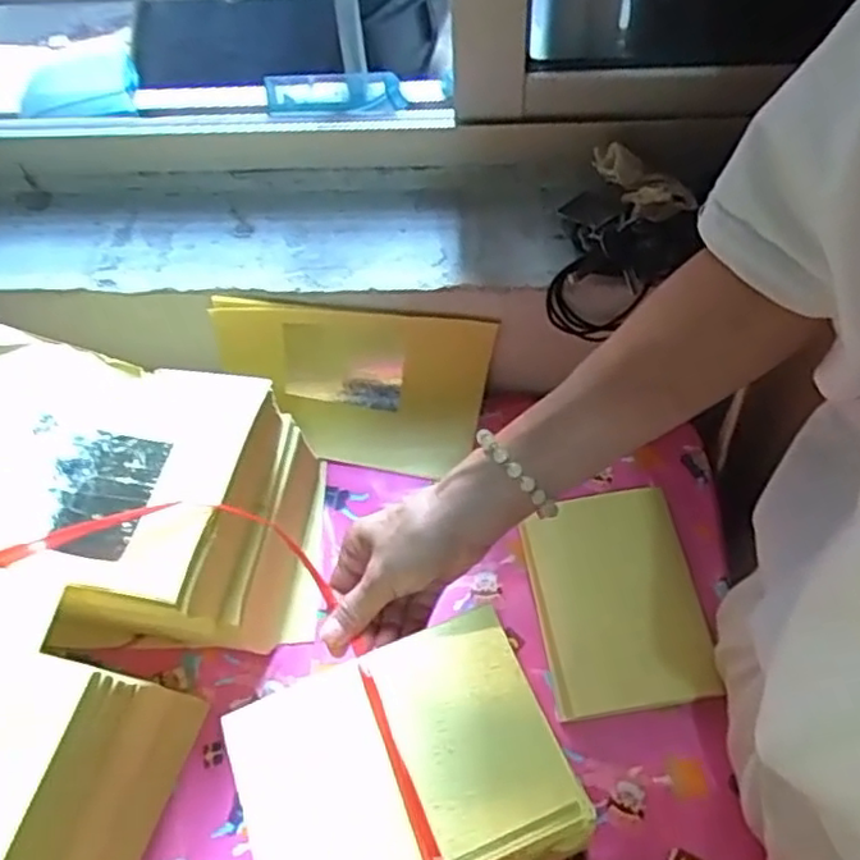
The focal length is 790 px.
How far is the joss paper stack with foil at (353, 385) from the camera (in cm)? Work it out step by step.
Endpoints: (216, 349), (488, 374)
Real size ≈ 23.0 cm
Size in pixels = √((488 - 216)² + (374 - 349)²) = 273 px
Distance from the camera = focal length · real size / size in pixels = 790 · 23.0 / 273 = 66.6 cm
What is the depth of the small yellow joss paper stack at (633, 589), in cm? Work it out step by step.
Endpoints: (596, 494), (642, 709)
Real size ≈ 16.2 cm
Size in pixels = √((642 - 596)² + (709 - 494)²) = 220 px
Distance from the camera = focal length · real size / size in pixels = 790 · 16.2 / 220 = 58.2 cm
